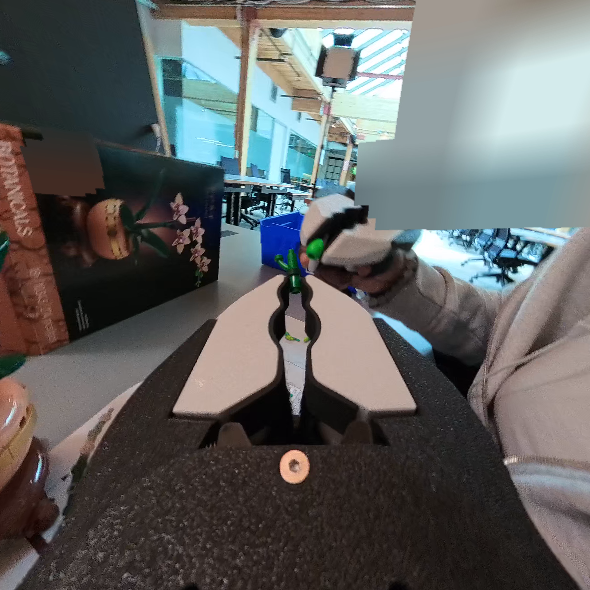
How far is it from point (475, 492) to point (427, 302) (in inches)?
9.70

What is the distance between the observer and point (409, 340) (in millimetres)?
368

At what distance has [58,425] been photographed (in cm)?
18.1

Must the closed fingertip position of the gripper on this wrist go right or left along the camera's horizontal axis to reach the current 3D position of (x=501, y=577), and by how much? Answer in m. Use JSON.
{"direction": "right", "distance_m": 0.031}

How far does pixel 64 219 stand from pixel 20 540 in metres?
0.22

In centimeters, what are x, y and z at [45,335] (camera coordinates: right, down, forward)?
(-23.5, 3.8, 23.3)

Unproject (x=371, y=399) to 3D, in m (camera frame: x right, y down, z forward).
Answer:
(0.021, 0.028, 0.066)

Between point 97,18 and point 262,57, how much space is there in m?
6.07

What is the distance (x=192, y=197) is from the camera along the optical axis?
34.1 centimetres

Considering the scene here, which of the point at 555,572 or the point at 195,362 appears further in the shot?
the point at 195,362

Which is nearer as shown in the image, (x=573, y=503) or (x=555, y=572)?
(x=555, y=572)

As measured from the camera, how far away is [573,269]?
0.21m

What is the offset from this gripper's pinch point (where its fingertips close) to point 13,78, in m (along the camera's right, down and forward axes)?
(-0.284, -0.209, 0.105)

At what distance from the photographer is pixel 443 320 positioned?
0.27 meters

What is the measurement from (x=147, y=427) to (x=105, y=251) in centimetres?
26.7

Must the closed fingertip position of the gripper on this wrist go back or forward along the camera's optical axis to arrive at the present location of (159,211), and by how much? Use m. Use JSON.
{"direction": "forward", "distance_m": 0.157}

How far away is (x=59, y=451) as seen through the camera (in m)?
0.17

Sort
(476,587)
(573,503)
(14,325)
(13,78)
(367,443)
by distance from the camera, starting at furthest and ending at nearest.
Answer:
(13,78) > (14,325) > (573,503) > (367,443) > (476,587)

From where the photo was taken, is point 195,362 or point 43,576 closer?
point 43,576

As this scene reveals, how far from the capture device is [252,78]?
401.5 cm

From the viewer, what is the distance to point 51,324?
0.23 m

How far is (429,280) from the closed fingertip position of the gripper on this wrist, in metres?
0.19

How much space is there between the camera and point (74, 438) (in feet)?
0.57

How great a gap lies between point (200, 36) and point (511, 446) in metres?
6.10

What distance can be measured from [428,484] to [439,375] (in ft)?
0.11

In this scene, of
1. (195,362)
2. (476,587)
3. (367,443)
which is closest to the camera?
(476,587)

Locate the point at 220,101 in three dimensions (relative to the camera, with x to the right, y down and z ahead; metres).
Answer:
(-1.404, -3.629, 4.644)
